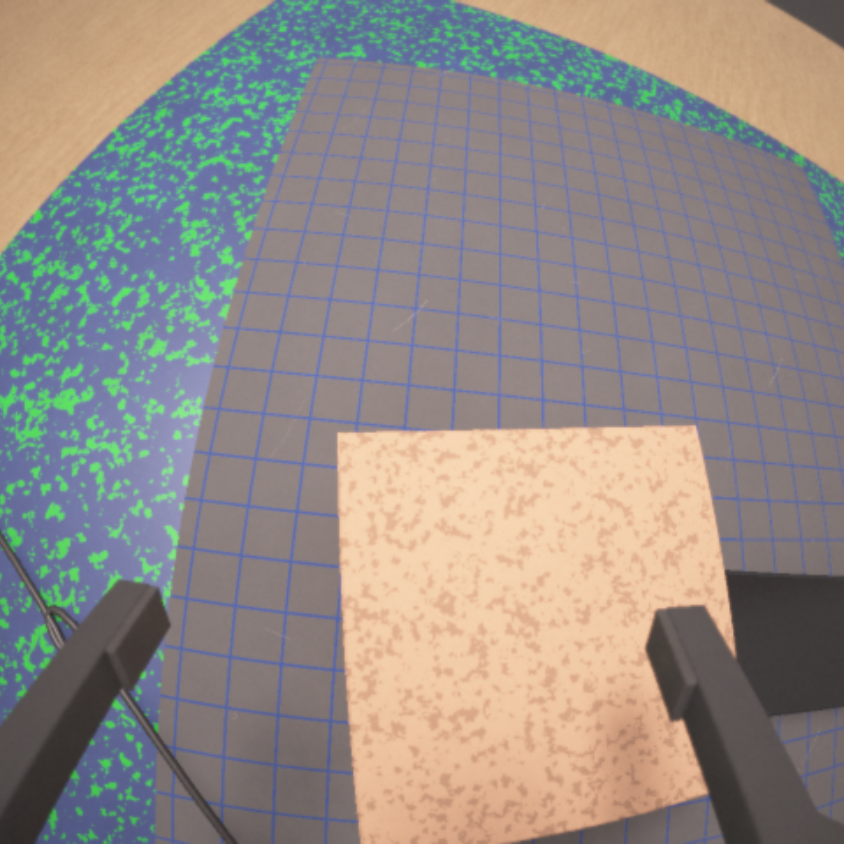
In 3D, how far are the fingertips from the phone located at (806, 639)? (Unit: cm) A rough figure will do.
Looks like 23 centimeters.
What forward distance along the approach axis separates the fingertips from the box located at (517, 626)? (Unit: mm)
39 millimeters in the pointing direction.
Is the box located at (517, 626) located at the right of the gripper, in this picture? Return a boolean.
True
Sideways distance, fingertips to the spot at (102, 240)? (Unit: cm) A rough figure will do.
18 centimeters left to line up with the spot at (102, 240).
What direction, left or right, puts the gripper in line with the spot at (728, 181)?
Right, I think.
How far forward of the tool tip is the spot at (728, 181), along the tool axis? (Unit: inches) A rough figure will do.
About 12 inches along the axis.
